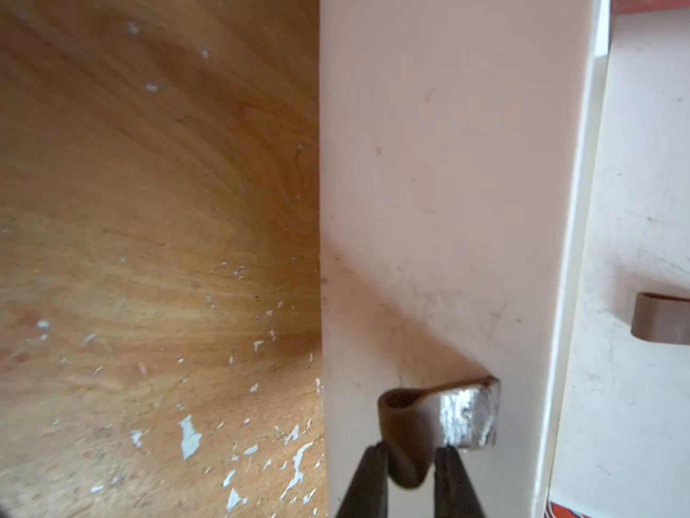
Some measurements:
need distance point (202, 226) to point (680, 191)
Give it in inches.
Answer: 8.6 inches
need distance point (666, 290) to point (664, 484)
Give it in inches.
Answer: 3.9 inches
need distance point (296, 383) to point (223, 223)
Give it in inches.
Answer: 4.3 inches
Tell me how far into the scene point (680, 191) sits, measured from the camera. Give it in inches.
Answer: 5.5 inches
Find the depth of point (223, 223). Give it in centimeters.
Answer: 18.1 centimeters
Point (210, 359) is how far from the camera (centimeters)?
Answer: 18.5 centimeters
